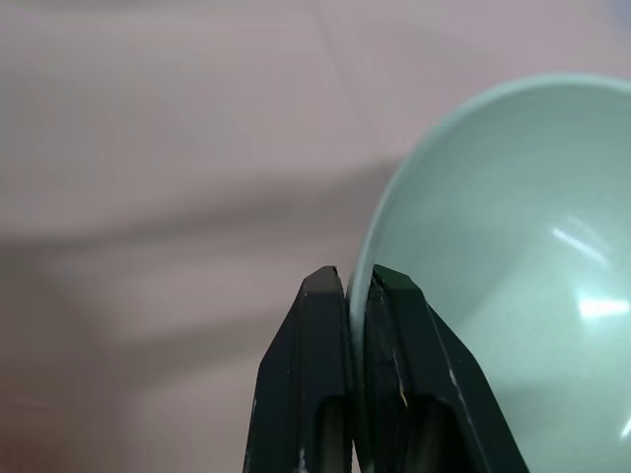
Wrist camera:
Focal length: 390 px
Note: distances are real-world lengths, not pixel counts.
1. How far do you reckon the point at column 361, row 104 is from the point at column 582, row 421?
The 3D distance between the point at column 361, row 104 and the point at column 582, row 421 comes to 177mm.
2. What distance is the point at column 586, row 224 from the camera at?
The depth of the point at column 586, row 224 is 125mm.
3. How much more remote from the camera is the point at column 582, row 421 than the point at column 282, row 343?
The difference in camera distance, the point at column 582, row 421 minus the point at column 282, row 343, is 61mm.
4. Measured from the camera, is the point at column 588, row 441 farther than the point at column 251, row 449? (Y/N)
Y
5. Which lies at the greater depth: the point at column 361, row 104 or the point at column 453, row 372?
Out of the point at column 361, row 104 and the point at column 453, row 372, the one further from the camera is the point at column 361, row 104.
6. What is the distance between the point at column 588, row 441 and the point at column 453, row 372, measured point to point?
The distance from the point at column 588, row 441 to the point at column 453, row 372 is 106mm.
